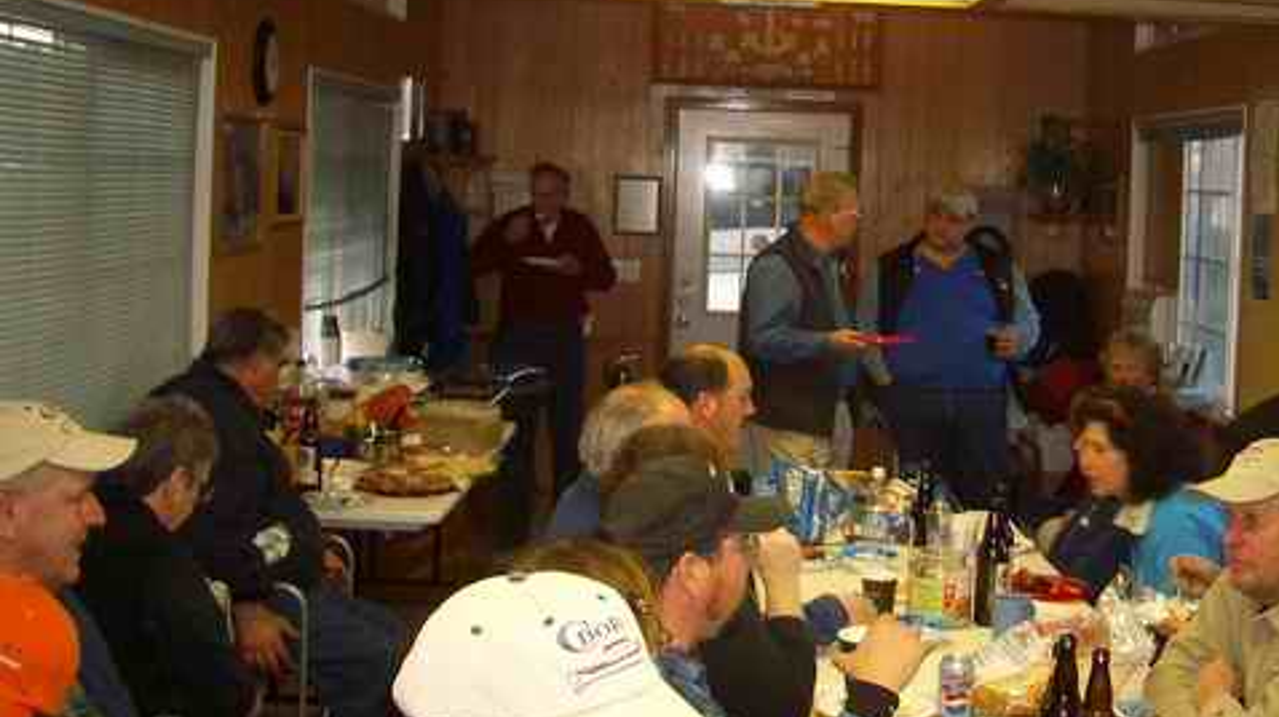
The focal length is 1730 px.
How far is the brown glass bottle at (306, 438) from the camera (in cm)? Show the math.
Opposite edges: (306, 397), (309, 490)
Actual size ~ 25.0 cm
Size in pixels = sqrt((309 - 306)**2 + (490 - 397)**2) = 93 px
Depth = focal length * actual size / size in pixels = 1730 * 25.0 / 93 = 465.1 cm
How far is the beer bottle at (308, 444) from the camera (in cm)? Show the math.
Opposite edges: (307, 397), (309, 490)
Actual size ~ 25.5 cm
Size in pixels = sqrt((309 - 307)**2 + (490 - 397)**2) = 93 px
Depth = focal length * actual size / size in pixels = 1730 * 25.5 / 93 = 474.4 cm
